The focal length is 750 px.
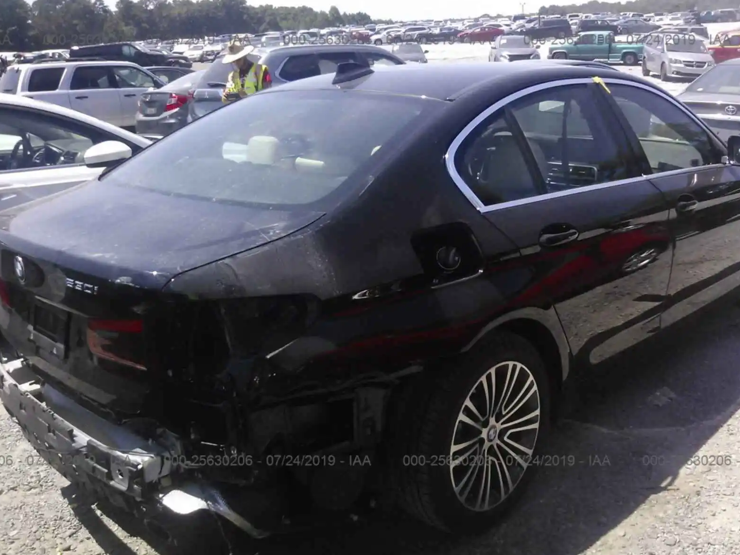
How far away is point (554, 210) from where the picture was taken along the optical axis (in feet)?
9.73

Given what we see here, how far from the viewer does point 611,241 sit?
3.18 m

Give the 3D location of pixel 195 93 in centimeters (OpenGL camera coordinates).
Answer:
(-240, 254, -1045)

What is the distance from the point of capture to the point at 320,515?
92.1 inches

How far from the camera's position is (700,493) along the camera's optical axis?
10.3 feet

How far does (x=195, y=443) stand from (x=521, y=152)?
5.63ft

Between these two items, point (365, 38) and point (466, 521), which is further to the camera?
point (365, 38)

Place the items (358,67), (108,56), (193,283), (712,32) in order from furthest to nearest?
(712,32) > (108,56) > (358,67) > (193,283)

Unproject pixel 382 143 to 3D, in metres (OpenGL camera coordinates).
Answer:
(0.05, 0.48, -2.71)

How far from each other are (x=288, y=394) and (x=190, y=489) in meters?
0.41

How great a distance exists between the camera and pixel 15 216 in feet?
9.31

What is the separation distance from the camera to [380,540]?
2885 mm

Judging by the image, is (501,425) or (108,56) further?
(108,56)

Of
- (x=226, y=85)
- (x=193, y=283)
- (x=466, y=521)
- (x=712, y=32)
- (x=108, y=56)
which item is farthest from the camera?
(x=712, y=32)

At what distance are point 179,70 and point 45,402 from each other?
58.5 feet

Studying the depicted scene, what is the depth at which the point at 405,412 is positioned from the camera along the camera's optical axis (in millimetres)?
2439

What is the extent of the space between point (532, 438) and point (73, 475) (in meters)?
1.71

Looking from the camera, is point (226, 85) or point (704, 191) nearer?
point (704, 191)

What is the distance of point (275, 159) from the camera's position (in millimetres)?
2877

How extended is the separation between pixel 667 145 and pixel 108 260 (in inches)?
117

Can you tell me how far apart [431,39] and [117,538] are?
6293 cm

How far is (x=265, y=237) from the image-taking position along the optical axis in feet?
7.48

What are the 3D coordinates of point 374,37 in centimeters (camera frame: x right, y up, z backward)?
(37, 1824, -5690)
